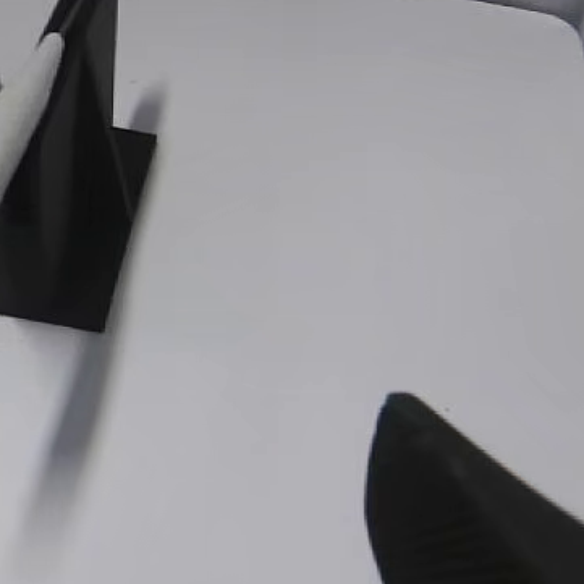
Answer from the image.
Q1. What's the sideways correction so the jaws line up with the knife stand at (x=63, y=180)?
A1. 0.051 metres to the left, roughly.

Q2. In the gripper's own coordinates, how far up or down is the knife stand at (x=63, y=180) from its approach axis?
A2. It's 0.035 metres down in the gripper's frame.

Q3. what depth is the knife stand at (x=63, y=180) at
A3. Somewhere near 0.384 metres.

